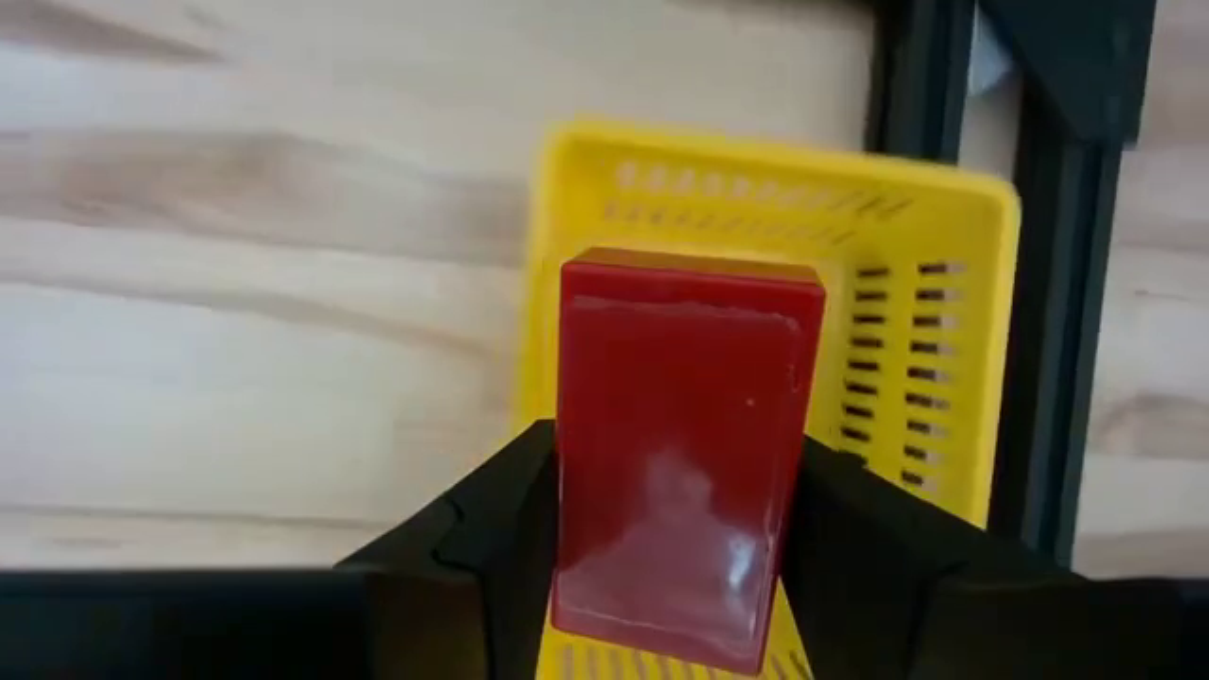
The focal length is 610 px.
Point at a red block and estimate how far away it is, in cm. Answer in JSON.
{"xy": [686, 329], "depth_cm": 8.1}
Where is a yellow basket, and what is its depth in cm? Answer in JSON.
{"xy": [900, 225], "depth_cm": 16.3}
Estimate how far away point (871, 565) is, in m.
0.068
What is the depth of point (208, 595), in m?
0.035
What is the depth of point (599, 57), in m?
0.188
